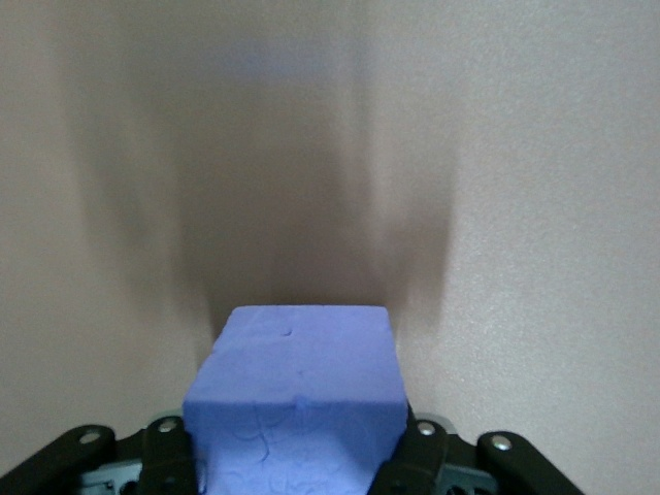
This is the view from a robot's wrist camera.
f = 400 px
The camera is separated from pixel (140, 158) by 15.4 centimeters.
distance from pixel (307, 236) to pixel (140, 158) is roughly 7.2 centimeters
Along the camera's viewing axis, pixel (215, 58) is 13.9 centimeters out.
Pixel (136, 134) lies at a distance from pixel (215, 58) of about 4.2 centimeters.
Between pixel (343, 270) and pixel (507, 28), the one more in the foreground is pixel (507, 28).
